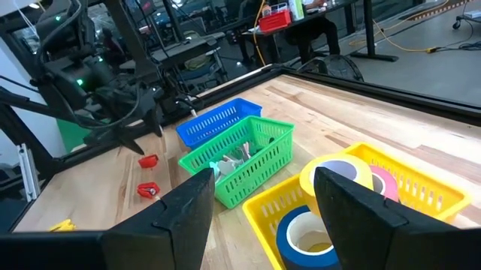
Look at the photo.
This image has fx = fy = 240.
[request] how far do my fingers have to go to hit the yellow bin at (428, 195), each way
Answer in centimeters.
[reply] 14.7 cm right, 6.5 cm down, 8.0 cm forward
[request] how much do we translate the arm in the plane perpendicular to the gripper's axis to target the tape at (303, 240)
Answer in centimeters.
[reply] 4.1 cm right, 10.6 cm down
[request] In gripper-forward terms, how far away is the tape at (303, 240) from the tips (centimeters)?
[reply] 7.2 cm
[request] left or right to line up w/ the blue bin at (199, 130)?
[reply] left
